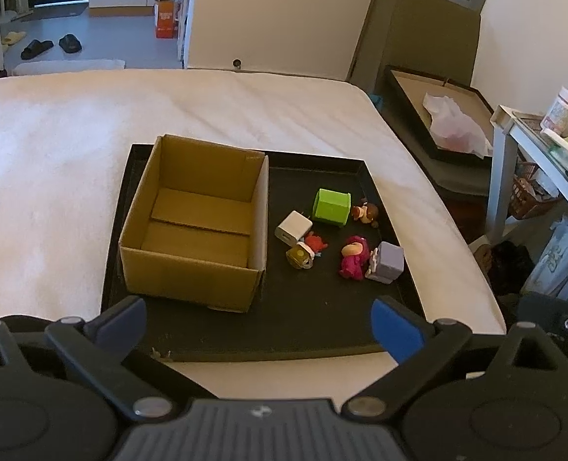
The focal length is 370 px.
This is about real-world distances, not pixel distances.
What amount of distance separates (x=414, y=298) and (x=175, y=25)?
223.1 cm

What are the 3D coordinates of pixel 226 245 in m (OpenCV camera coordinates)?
(-0.077, 0.020, 0.485)

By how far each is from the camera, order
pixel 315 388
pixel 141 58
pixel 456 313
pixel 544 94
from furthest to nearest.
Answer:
pixel 141 58 > pixel 544 94 > pixel 456 313 > pixel 315 388

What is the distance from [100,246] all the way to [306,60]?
1710 mm

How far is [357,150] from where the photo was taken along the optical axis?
736mm

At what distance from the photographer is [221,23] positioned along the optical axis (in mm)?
1554

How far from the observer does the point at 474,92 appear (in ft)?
3.504

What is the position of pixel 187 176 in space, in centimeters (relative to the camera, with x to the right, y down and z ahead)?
(-13.8, -7.6, 50.8)

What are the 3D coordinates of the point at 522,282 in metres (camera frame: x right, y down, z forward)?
(0.661, 0.149, 0.852)

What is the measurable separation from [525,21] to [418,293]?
97.5cm

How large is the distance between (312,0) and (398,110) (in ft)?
3.443

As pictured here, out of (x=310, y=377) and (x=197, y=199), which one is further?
(x=197, y=199)

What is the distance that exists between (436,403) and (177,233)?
0.450 meters

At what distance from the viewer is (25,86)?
2.185ft

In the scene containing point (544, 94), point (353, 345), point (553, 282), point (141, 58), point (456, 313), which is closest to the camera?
point (353, 345)

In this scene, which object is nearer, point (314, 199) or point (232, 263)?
point (232, 263)

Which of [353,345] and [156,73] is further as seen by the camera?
[156,73]

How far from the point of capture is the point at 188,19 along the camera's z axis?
60.54 inches

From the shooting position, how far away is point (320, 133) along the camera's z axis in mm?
754

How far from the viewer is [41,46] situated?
1.656 meters

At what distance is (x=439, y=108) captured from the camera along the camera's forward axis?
883 mm

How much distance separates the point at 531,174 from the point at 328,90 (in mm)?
602

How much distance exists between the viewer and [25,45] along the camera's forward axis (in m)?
1.721
